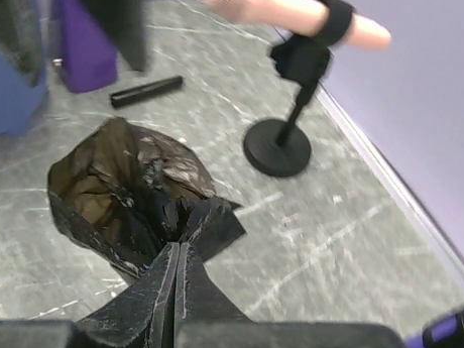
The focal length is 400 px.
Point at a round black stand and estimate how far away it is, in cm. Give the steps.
Location: (277, 160)
Edge pixels: (246, 133), (308, 164)
Span in the image = sqrt((308 - 246)^2 + (164 - 133)^2) = 69 px
Physical span ≈ 10.8 cm
Distance from the camera = focal length * physical span / span in the image = 400 * 10.8 / 69 = 62.6 cm
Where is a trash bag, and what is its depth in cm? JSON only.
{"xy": [131, 192], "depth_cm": 17.9}
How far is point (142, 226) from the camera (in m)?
0.164
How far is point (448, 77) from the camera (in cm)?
53.0
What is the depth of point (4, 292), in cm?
46.7
